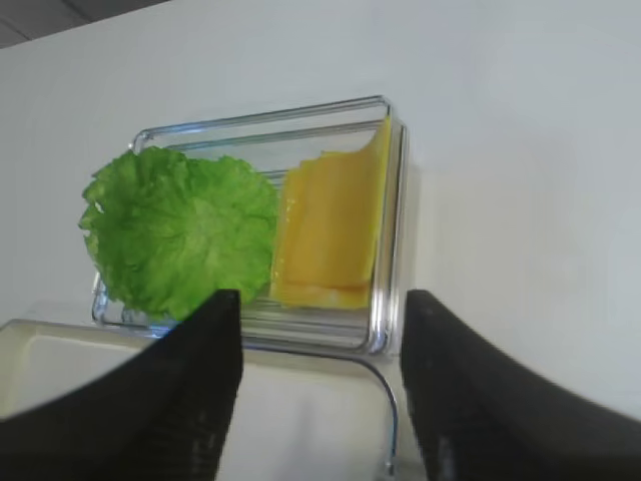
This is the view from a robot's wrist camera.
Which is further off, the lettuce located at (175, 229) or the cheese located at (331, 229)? Depth comparison of the lettuce located at (175, 229) and the cheese located at (331, 229): the farther is the lettuce.
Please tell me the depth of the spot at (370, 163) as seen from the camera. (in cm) The distance between the lens and the spot at (370, 163) is 27.2 cm.
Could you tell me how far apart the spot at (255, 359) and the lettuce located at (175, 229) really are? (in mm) The segment joining the spot at (255, 359) and the lettuce located at (175, 229) has a length of 105 mm.
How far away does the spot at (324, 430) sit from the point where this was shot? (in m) The z-distance from the camera to the spot at (324, 430) is 0.293 m.
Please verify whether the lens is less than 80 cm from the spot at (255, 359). Yes.
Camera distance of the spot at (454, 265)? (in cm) Looking through the camera, the spot at (454, 265) is about 29.1 cm away.
